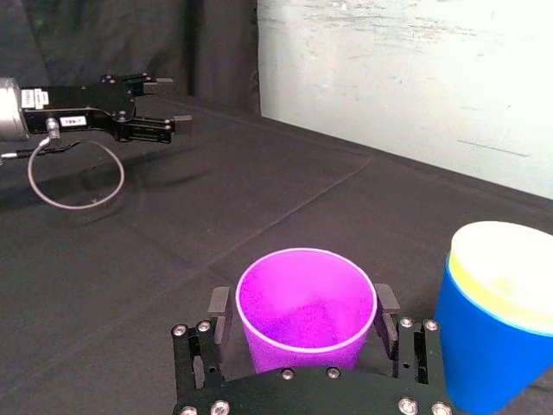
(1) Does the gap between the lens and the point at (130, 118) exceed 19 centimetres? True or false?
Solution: True
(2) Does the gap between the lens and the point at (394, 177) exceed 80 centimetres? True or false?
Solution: False
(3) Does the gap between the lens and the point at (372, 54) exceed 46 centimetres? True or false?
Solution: True
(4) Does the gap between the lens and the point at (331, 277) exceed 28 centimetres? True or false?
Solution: False
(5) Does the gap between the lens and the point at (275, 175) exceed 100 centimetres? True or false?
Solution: False
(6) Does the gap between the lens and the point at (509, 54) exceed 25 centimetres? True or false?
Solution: True
